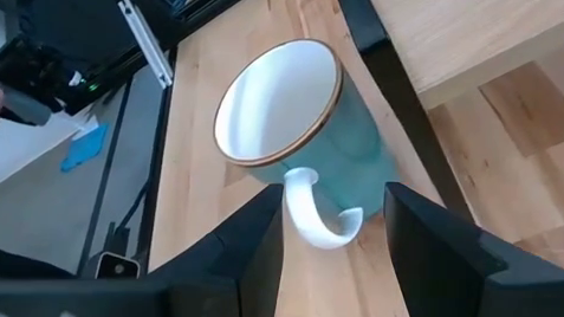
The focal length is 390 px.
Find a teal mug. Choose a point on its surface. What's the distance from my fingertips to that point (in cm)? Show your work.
Where the fingertips would meet: pixel (340, 199), depth ≈ 10.9 cm
Teal mug: pixel (297, 133), depth ≈ 21.2 cm
Ahead = object depth − fingertip depth = 21.2 − 10.9 = 10.3 cm
Right of the fingertips ≈ -1.4 cm
Down from the fingertips ≈ -1.9 cm
Straight-line distance = √(ahead² + right² + down²) = √(10.3² + (-1.4)² + (-1.9)²) = 10.6 cm
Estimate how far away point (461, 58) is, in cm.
14.2
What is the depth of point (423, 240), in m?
0.08
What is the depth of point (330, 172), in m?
0.23
